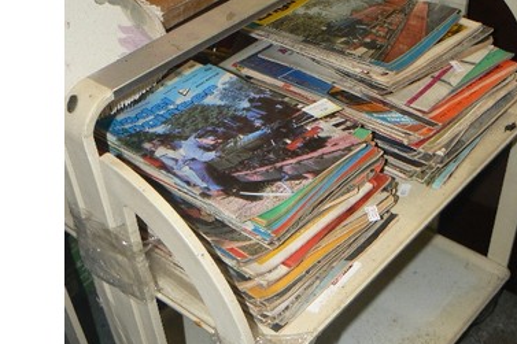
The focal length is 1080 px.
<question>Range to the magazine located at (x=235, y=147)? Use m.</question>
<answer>1.23 metres</answer>
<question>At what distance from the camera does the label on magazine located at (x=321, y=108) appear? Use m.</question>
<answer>1.31 metres</answer>
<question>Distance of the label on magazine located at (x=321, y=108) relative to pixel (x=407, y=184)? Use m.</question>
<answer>0.15 metres</answer>
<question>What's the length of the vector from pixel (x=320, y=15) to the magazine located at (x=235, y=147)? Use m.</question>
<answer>0.30 metres</answer>
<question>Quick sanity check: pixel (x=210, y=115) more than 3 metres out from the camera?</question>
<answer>no</answer>
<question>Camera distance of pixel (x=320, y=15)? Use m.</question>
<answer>1.45 metres</answer>
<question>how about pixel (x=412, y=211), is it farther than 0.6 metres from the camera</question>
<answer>yes</answer>
